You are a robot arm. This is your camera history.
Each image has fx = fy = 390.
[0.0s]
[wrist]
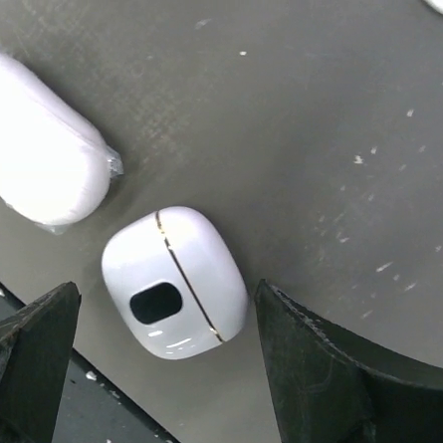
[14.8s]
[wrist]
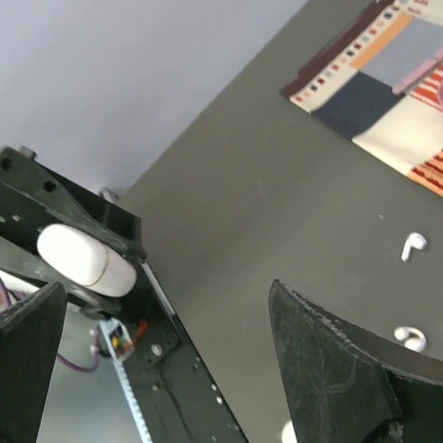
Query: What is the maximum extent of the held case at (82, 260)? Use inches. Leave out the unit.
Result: 2.2
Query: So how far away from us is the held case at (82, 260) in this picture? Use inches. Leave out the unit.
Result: 7.3
